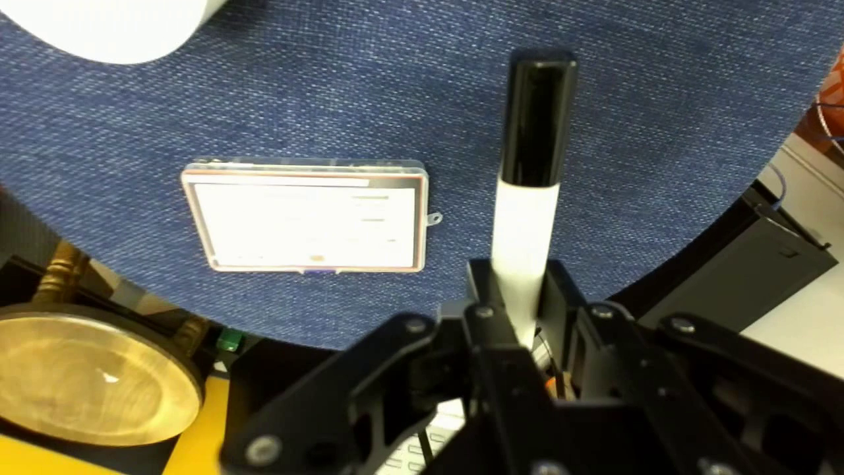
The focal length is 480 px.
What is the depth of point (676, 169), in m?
0.375
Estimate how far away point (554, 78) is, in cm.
12.8
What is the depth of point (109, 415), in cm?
82.1
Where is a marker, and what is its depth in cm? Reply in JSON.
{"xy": [543, 68], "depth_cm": 12.7}
